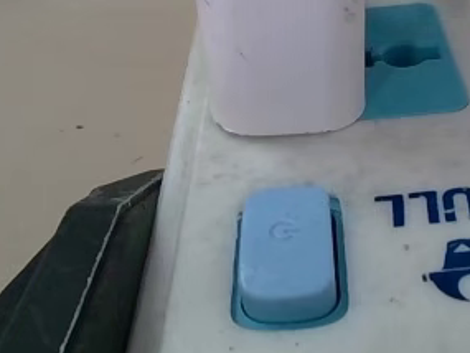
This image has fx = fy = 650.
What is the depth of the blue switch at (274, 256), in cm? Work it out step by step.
Real size ~ 1.1 cm
Edge pixels: (237, 259), (333, 252)
Size in pixels = sqrt((333 - 237)**2 + (259 - 252)**2) = 96 px
Depth = focal length * real size / size in pixels = 650 * 1.1 / 96 = 7.4 cm
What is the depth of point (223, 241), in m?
0.078
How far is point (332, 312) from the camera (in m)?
0.070
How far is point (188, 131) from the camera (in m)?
0.096
